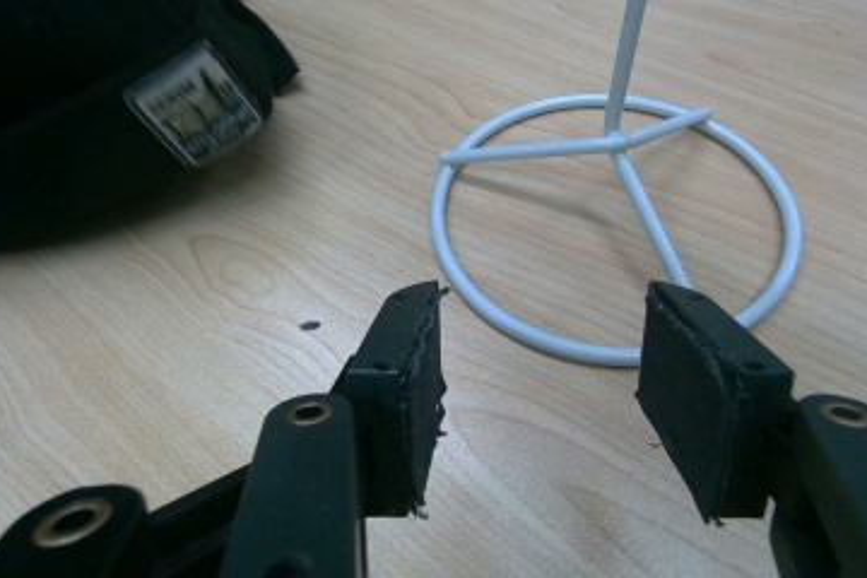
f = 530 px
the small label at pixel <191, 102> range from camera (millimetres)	179
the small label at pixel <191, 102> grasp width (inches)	1.3
